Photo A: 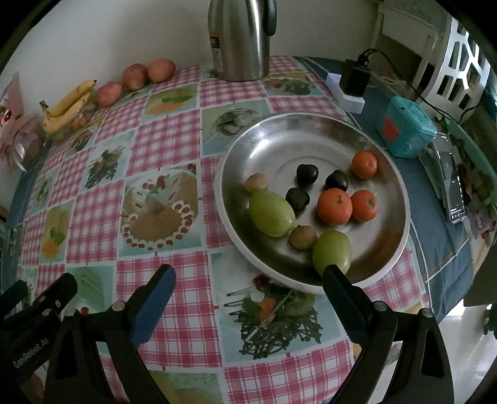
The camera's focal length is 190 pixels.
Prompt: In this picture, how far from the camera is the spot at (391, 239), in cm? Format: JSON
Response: {"value_cm": 17}

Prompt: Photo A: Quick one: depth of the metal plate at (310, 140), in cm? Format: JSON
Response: {"value_cm": 25}

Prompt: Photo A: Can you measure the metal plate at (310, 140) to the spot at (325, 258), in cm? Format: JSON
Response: {"value_cm": 18}

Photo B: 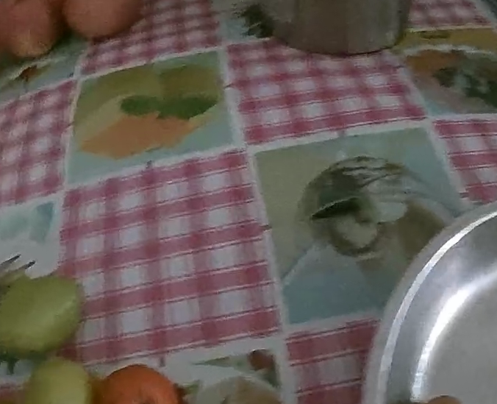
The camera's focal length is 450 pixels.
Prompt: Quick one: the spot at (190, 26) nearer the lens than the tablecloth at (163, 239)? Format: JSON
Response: {"value": false}

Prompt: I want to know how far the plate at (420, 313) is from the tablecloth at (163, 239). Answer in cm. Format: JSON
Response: {"value_cm": 14}

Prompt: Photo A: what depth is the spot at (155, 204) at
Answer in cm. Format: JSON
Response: {"value_cm": 22}

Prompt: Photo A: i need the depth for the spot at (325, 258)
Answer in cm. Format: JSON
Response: {"value_cm": 15}

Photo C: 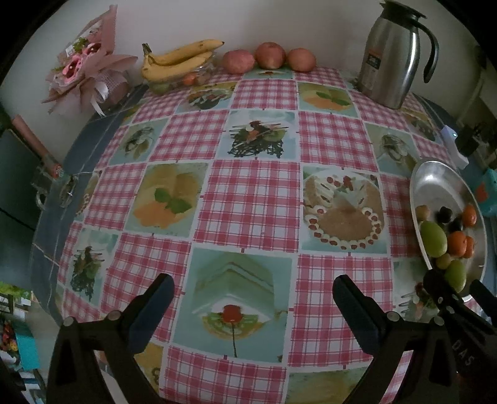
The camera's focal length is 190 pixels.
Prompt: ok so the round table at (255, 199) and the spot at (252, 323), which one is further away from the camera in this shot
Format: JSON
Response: {"value": "round table at (255, 199)"}

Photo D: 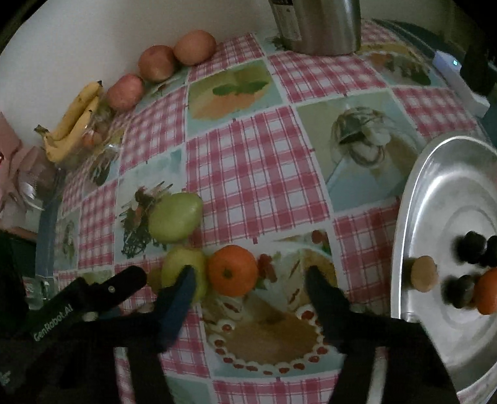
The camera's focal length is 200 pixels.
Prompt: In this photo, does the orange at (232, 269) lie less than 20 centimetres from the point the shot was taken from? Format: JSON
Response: {"value": true}

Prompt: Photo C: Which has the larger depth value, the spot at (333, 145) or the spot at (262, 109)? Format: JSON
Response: {"value": "spot at (262, 109)"}

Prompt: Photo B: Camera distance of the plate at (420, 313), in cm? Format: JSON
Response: {"value_cm": 19}

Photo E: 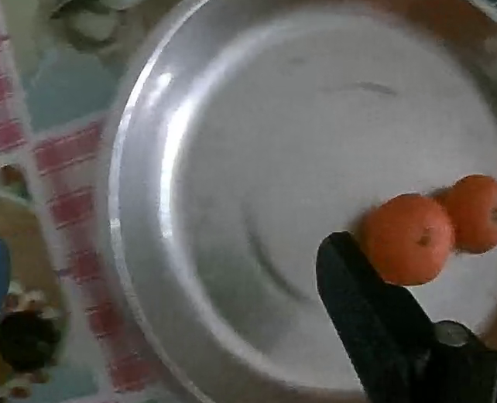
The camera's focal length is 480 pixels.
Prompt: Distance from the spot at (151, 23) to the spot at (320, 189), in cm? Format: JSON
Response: {"value_cm": 12}

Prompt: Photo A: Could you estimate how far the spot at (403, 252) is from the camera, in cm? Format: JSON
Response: {"value_cm": 18}

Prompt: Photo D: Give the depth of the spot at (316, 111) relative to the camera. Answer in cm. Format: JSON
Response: {"value_cm": 18}

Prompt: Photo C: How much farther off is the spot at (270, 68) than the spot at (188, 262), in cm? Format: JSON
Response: {"value_cm": 16}

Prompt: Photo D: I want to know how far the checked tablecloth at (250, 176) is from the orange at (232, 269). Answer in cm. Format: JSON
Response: {"value_cm": 9}

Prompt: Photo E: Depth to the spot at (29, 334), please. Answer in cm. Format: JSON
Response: {"value_cm": 18}

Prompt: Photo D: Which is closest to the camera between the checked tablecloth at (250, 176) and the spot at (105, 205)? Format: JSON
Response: {"value": "checked tablecloth at (250, 176)"}

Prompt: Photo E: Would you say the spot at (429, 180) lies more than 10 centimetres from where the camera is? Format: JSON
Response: {"value": true}

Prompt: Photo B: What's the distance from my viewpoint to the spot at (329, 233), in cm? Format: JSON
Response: {"value_cm": 24}

